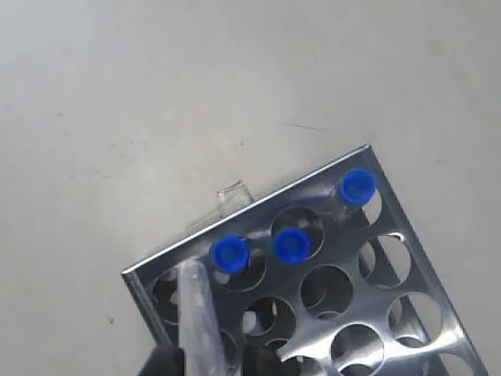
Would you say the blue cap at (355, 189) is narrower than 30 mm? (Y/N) Y.
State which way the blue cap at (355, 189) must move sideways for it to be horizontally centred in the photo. Left.
